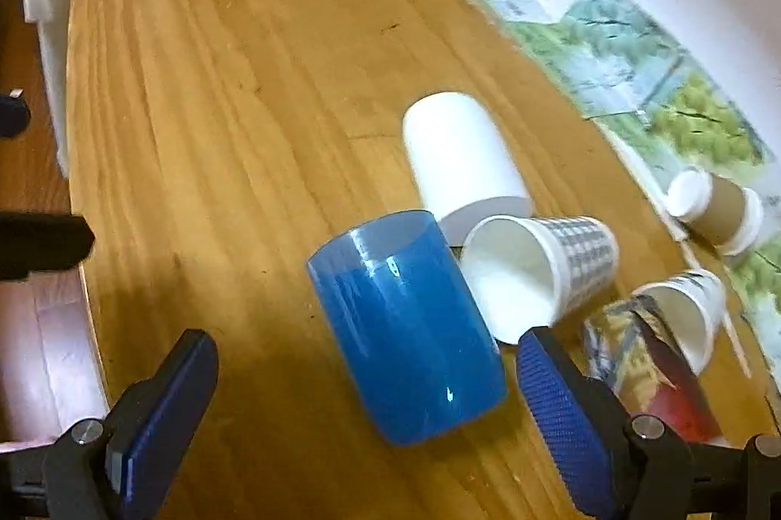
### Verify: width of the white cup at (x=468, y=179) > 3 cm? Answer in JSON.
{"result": true}

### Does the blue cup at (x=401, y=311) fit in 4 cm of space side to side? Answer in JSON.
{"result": false}

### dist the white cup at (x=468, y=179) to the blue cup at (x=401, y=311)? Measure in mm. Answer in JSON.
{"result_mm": 95}

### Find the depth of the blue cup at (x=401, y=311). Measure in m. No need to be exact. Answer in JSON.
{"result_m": 0.19}

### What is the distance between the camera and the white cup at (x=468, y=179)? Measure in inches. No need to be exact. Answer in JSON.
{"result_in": 10}

